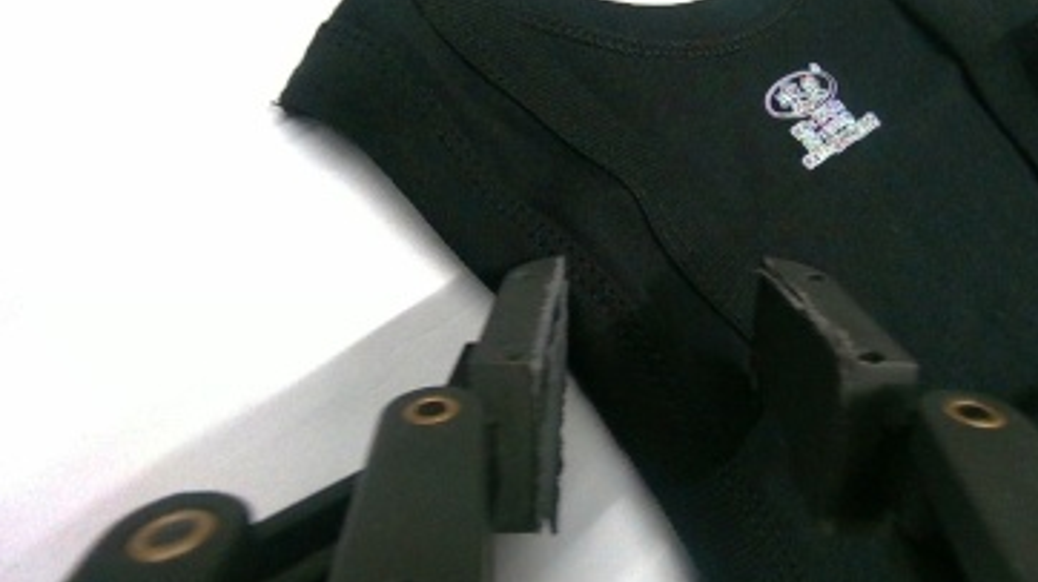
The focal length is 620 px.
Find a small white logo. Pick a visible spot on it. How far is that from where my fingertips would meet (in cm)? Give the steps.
Where the fingertips would meet: at (661, 311), depth ≈ 11.4 cm
Small white logo: at (821, 107), depth ≈ 15.3 cm
Forward = object depth - fingertip depth = 15.3 - 11.4 = 3.9 cm
Right of the fingertips ≈ 4.3 cm
Down from the fingertips ≈ -4.7 cm
Total distance = √(forward² + right² + down²) = √(3.9² + 4.3² + (-4.7)²) = 7.5 cm
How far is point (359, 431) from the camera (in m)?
0.098
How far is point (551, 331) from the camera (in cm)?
8.2
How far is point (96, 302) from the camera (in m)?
0.094
